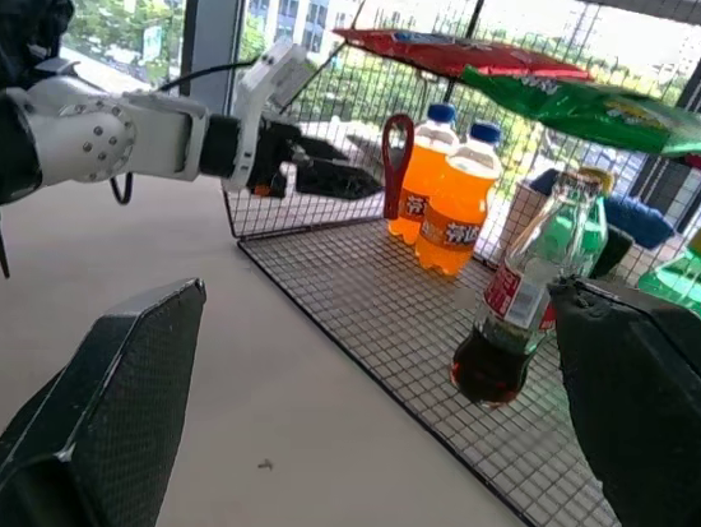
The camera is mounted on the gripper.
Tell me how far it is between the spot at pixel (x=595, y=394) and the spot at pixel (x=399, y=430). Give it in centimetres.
26.4 centimetres
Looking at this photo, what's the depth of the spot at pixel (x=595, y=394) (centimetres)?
8.3 centimetres
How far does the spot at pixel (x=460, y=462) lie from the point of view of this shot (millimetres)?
319 millimetres
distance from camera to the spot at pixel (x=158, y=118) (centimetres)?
33.8 centimetres
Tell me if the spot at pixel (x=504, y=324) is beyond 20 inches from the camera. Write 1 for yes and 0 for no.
0
